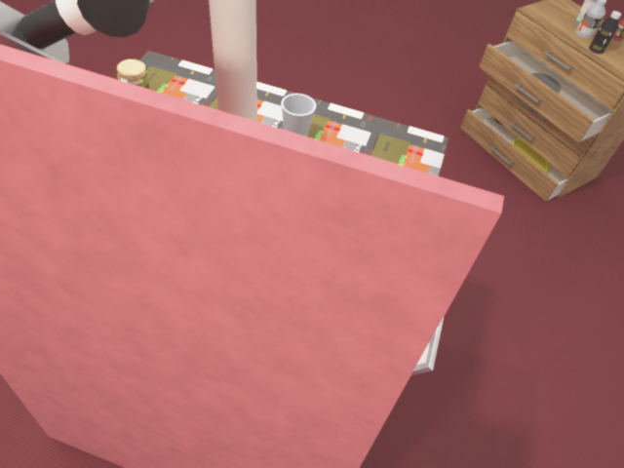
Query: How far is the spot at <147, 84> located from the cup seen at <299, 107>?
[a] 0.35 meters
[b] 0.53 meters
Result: a
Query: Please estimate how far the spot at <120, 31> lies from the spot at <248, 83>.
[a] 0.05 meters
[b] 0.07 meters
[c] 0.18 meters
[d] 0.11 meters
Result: c
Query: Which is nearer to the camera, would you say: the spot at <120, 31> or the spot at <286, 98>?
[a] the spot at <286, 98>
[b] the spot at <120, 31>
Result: b
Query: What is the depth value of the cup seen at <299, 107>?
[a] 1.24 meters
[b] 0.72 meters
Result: a
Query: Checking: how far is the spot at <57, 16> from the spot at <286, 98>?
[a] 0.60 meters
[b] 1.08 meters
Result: a
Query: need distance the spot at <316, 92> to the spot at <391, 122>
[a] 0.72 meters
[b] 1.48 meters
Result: b
